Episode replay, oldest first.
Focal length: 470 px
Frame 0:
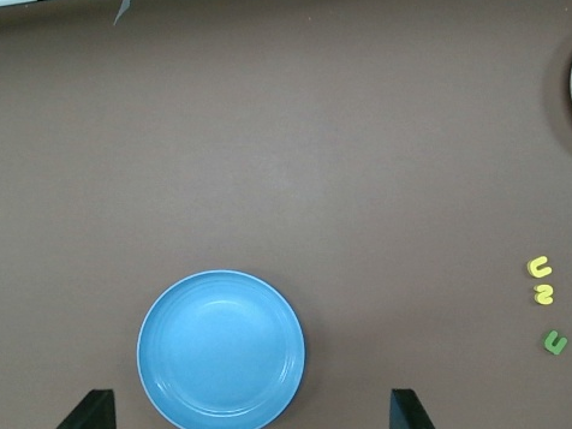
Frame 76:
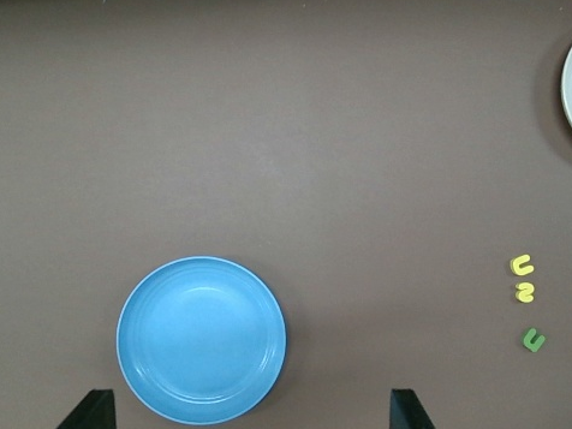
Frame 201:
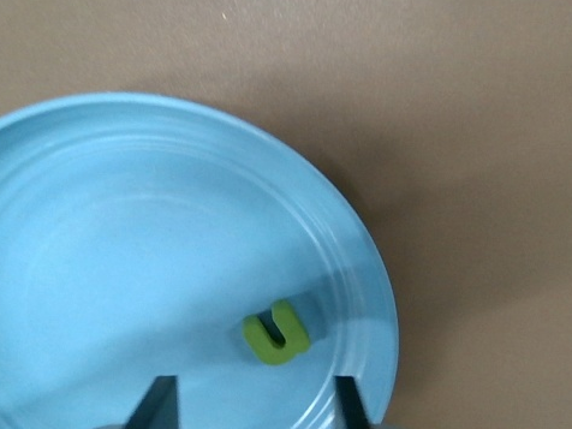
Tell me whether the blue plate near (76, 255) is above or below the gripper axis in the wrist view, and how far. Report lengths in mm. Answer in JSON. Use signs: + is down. {"down_mm": -46}
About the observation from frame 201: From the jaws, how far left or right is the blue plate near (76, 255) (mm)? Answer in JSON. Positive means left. {"left_mm": 75}
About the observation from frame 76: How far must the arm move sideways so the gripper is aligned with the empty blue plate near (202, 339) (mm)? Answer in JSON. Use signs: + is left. {"left_mm": 89}
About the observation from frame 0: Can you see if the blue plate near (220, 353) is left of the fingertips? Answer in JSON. {"answer": true}
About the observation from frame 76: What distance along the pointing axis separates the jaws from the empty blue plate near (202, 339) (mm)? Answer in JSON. {"answer_mm": 390}
